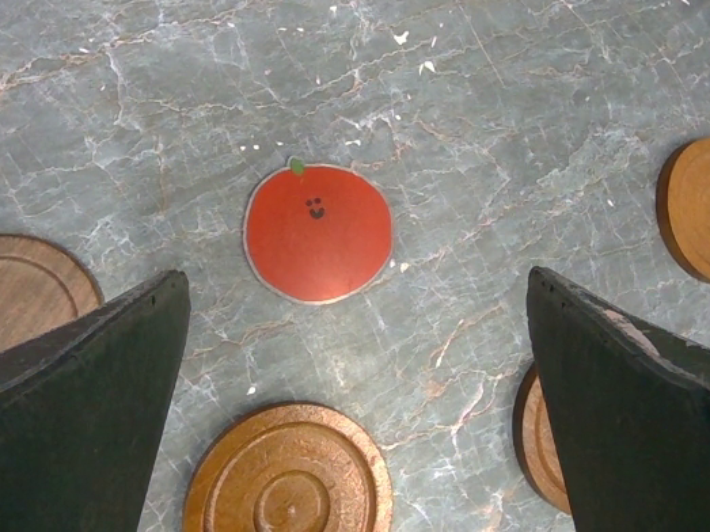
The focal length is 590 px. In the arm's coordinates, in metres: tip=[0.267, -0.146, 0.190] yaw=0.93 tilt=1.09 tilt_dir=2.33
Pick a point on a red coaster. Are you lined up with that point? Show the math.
Red coaster: at (318, 223)
Spot straight below the gripper: (253, 301)
Offset right in the image ~ 0.035 m
Offset up in the image ~ 0.044 m
Image right, in the arm's axes = (cos(yaw), sin(yaw)) = (cos(0.93), sin(0.93)) = (0.598, 0.802)
Image up, in the arm's axes = (-sin(yaw), cos(yaw)) = (-0.802, 0.598)
Move = offset right * image right + offset up * image up = 0.035 * (0.598, 0.802) + 0.044 * (-0.802, 0.598) = (-0.014, 0.054) m
Goal = tip + move = (0.267, -0.146) + (-0.014, 0.054) = (0.253, -0.092) m
Length of the move = sqrt((-0.014)**2 + 0.054**2) = 0.056 m
Lined up (within 0.02 m)? 0.056 >= 0.02, so no
